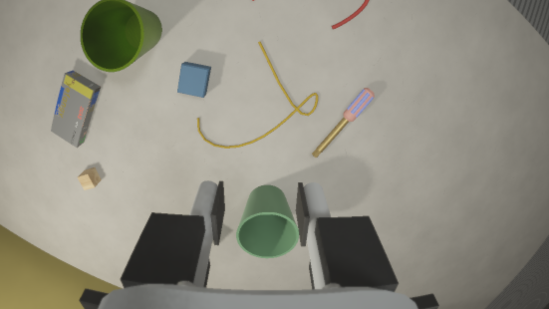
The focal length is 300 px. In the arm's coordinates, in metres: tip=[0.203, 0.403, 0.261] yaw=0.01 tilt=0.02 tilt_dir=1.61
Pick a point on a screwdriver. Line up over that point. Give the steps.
Screwdriver: at (348, 117)
Going straight down, the gripper lands at: (262, 87)
Offset right in the picture ≈ 0.102 m
Offset up in the picture ≈ -0.029 m
Picture right, in the arm's axes = (cos(yaw), sin(yaw)) = (cos(0.01), sin(0.01)) = (1.000, 0.010)
Picture up, in the arm's axes = (-sin(yaw), cos(yaw)) = (-0.010, 1.000)
Move = offset right × picture right + offset up × picture up = 0.102 × (1.000, 0.010) + (-0.029) × (-0.010, 1.000) = (0.102, -0.028) m
Goal = tip + move = (0.203, 0.403) + (0.102, -0.028) = (0.305, 0.375) m
Distance to move = √(0.102² + (-0.028)²) = 0.106 m
Lined up before the move (within 0.02 m)? 0.106 ≥ 0.02, so no
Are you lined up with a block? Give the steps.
Block: at (193, 79)
Going straight down, the gripper lands at: (262, 87)
Offset right in the picture ≈ -0.078 m
Offset up in the picture ≈ 0.013 m
Picture right, in the arm's axes = (cos(yaw), sin(yaw)) = (cos(0.01), sin(0.01)) = (1.000, 0.010)
Picture up, in the arm's axes = (-sin(yaw), cos(yaw)) = (-0.010, 1.000)
Move = offset right × picture right + offset up × picture up = -0.078 × (1.000, 0.010) + 0.013 × (-0.010, 1.000) = (-0.078, 0.012) m
Goal = tip + move = (0.203, 0.403) + (-0.078, 0.012) = (0.125, 0.415) m
Distance to move = √((-0.078)² + 0.012²) = 0.079 m
Lined up (within 0.02 m)? 0.079 ≥ 0.02, so no
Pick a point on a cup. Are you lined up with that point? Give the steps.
Cup: at (118, 33)
Going straight down, the gripper lands at: (262, 87)
Offset right in the picture ≈ -0.168 m
Offset up in the picture ≈ 0.070 m
Picture right, in the arm's axes = (cos(yaw), sin(yaw)) = (cos(0.01), sin(0.01)) = (1.000, 0.010)
Picture up, in the arm's axes = (-sin(yaw), cos(yaw)) = (-0.010, 1.000)
Move = offset right × picture right + offset up × picture up = -0.168 × (1.000, 0.010) + 0.070 × (-0.010, 1.000) = (-0.169, 0.068) m
Goal = tip + move = (0.203, 0.403) + (-0.169, 0.068) = (0.034, 0.471) m
Distance to move = √((-0.169)² + 0.068²) = 0.182 m
Lined up (within 0.02 m)? 0.182 ≥ 0.02, so no
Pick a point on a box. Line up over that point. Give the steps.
Box: at (75, 108)
Going straight down, the gripper lands at: (262, 87)
Offset right in the picture ≈ -0.244 m
Offset up in the picture ≈ -0.020 m
Picture right, in the arm's axes = (cos(yaw), sin(yaw)) = (cos(0.01), sin(0.01)) = (1.000, 0.010)
Picture up, in the arm's axes = (-sin(yaw), cos(yaw)) = (-0.010, 1.000)
Move = offset right × picture right + offset up × picture up = -0.244 × (1.000, 0.010) + (-0.020) × (-0.010, 1.000) = (-0.244, -0.022) m
Goal = tip + move = (0.203, 0.403) + (-0.244, -0.022) = (-0.041, 0.381) m
Distance to move = √((-0.244)² + (-0.022)²) = 0.245 m
Lined up before the move (within 0.02 m)? 0.245 ≥ 0.02, so no
